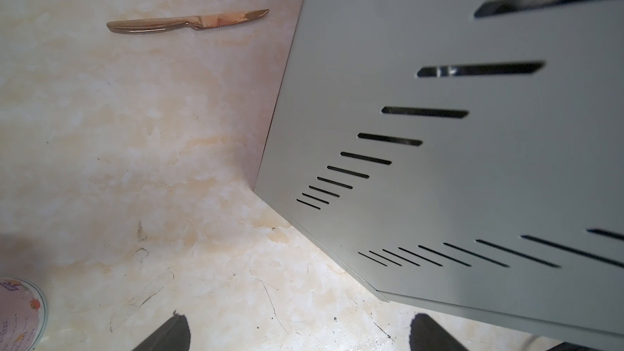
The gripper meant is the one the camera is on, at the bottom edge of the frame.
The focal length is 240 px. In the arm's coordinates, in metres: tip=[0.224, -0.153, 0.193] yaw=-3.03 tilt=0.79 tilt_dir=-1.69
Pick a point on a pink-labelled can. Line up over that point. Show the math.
Pink-labelled can: pixel (16, 315)
Spot straight below the gripper: (257, 295)
Offset right in the picture ≈ -0.194 m
Offset up in the picture ≈ -0.007 m
Picture right, in the arm's axes = (cos(yaw), sin(yaw)) = (cos(-3.03), sin(-3.03)) = (-0.994, -0.111)
Picture up, in the arm's axes = (-sin(yaw), cos(yaw)) = (0.111, -0.994)
Move = offset right × picture right + offset up × picture up = -0.194 × (-0.994, -0.111) + (-0.007) × (0.111, -0.994) = (0.192, 0.028) m
Goal = tip + move = (0.224, -0.153) + (0.192, 0.028) = (0.416, -0.125) m
Length of the move = √(0.192² + 0.028²) = 0.194 m
Already lined up (within 0.02 m)? 0.194 ≥ 0.02, so no
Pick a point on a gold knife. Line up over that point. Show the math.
Gold knife: pixel (224, 19)
Spot straight below the gripper: (257, 295)
Offset right in the picture ≈ -0.066 m
Offset up in the picture ≈ 0.347 m
Picture right, in the arm's axes = (cos(yaw), sin(yaw)) = (cos(-3.03), sin(-3.03)) = (-0.994, -0.111)
Picture up, in the arm's axes = (-sin(yaw), cos(yaw)) = (0.111, -0.994)
Move = offset right × picture right + offset up × picture up = -0.066 × (-0.994, -0.111) + 0.347 × (0.111, -0.994) = (0.104, -0.338) m
Goal = tip + move = (0.224, -0.153) + (0.104, -0.338) = (0.328, -0.491) m
Length of the move = √(0.104² + (-0.338)²) = 0.354 m
Already lined up (within 0.02 m)? 0.354 ≥ 0.02, so no
